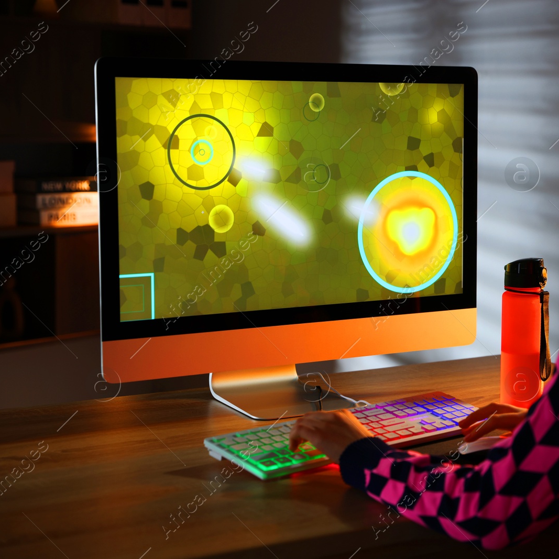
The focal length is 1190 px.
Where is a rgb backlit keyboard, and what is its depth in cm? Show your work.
Position in the image: (375, 420)
Opposite edges: (215, 458), (474, 407)
Span in the image = √((474 - 215)² + (458 - 407)²) = 264 px
Real span ≈ 37.1 cm
Depth = focal length × real span / span in the image = 1190 × 37.1 / 264 = 167.2 cm
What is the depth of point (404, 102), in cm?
188.1
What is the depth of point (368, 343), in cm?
189.6
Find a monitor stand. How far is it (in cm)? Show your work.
Position in the image: (275, 391)
Opposite edges: (208, 385), (352, 405)
Span in the image = √((352 - 208)² + (405 - 385)²) = 145 px
Real span ≈ 23.0 cm
Depth = focal length × real span / span in the image = 1190 × 23.0 / 145 = 188.8 cm
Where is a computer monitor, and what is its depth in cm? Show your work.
Position in the image: (283, 218)
Opposite edges: (101, 248), (474, 188)
Span in the image = √((474 - 101)² + (248 - 188)²) = 378 px
Real span ≈ 57.6 cm
Depth = focal length × real span / span in the image = 1190 × 57.6 / 378 = 181.3 cm
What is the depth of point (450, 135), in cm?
193.1
